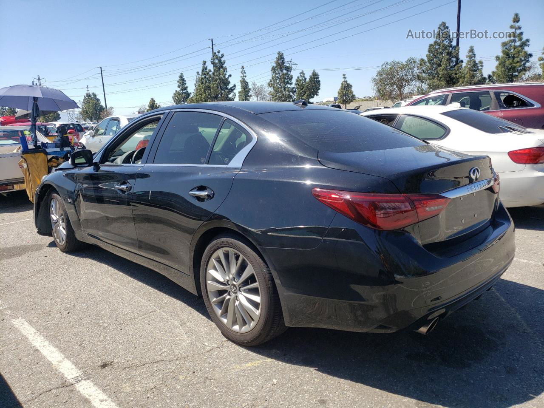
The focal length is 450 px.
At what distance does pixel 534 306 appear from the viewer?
3363mm

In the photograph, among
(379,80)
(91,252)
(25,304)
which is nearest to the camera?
(25,304)

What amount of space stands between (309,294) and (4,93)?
30.6 feet

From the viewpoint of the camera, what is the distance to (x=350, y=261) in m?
2.32

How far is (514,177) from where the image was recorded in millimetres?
5137

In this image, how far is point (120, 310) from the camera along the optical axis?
3.65 metres

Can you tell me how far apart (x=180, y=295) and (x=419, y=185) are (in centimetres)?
239

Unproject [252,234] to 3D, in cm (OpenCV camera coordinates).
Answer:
(-12, 18, 267)

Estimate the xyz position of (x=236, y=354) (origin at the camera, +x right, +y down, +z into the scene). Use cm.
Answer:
(-23, 98, 291)

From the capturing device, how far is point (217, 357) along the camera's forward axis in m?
2.88

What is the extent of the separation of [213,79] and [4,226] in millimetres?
63474

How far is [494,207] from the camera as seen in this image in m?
3.08

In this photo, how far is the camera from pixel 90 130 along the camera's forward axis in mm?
15031

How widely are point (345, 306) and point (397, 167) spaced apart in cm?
83

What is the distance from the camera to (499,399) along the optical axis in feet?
7.60

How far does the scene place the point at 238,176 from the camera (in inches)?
115

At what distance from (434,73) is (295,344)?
47.3 meters

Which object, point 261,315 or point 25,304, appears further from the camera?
point 25,304

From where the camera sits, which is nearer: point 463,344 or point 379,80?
point 463,344

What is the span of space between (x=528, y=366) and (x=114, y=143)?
3842 millimetres

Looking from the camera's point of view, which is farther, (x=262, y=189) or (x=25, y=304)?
(x=25, y=304)

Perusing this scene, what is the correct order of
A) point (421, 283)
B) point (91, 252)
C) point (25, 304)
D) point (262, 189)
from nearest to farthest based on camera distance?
point (421, 283) < point (262, 189) < point (25, 304) < point (91, 252)

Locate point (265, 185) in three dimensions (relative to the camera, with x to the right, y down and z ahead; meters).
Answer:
(-0.04, -0.11, 2.71)
